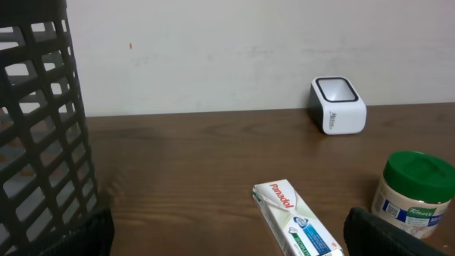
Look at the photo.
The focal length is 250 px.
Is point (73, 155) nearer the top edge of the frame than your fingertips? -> Yes.
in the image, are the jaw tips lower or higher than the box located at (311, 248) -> Higher.
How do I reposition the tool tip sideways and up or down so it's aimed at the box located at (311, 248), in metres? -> Right: 0.086 m; down: 0.144 m.
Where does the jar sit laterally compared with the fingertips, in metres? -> Right: 0.201 m.
